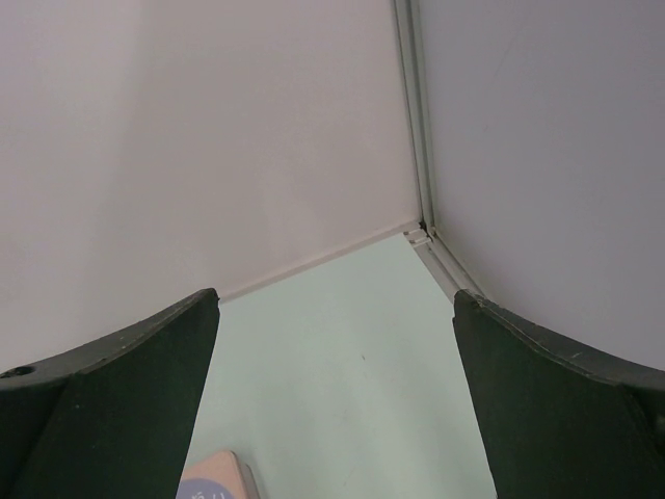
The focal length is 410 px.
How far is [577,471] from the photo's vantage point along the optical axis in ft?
0.242

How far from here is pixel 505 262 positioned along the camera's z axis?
2.017 feet

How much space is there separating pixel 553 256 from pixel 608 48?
0.245 metres

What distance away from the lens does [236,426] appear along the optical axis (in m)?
0.621

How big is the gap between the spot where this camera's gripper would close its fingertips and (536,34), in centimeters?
38.6

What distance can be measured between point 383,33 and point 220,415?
648 millimetres

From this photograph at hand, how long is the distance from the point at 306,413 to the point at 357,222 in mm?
377

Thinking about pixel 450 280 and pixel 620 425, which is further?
pixel 450 280

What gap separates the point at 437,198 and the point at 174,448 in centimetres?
73.2

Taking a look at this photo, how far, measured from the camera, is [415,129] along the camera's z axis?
717mm

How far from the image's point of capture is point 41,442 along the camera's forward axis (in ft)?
0.203

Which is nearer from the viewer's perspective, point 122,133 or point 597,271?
point 597,271

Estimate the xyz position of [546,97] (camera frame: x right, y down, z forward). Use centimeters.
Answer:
(21.2, -15.8, 40.8)

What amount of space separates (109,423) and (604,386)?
9.0 centimetres

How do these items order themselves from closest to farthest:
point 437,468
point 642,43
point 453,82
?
point 642,43
point 437,468
point 453,82

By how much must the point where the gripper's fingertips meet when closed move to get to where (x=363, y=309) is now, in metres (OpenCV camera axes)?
(0.047, 0.083, 0.570)

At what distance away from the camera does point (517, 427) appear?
0.317 feet

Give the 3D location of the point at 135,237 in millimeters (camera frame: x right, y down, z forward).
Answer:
(-346, -26, 693)

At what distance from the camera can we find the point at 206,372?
137 millimetres

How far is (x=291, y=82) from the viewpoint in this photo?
62.1 centimetres

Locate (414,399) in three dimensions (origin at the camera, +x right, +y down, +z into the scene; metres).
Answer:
(0.110, 0.211, 0.582)

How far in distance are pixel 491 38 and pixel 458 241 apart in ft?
1.249

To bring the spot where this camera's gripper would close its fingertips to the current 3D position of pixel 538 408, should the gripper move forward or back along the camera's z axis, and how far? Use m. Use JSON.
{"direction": "back", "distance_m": 0.063}

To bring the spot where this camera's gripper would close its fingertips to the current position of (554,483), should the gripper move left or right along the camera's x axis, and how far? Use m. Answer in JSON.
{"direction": "right", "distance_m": 0.046}

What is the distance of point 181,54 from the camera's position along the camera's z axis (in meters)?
0.553

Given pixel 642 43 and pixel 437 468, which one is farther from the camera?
pixel 437 468

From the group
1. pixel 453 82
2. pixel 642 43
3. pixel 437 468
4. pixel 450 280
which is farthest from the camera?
pixel 450 280
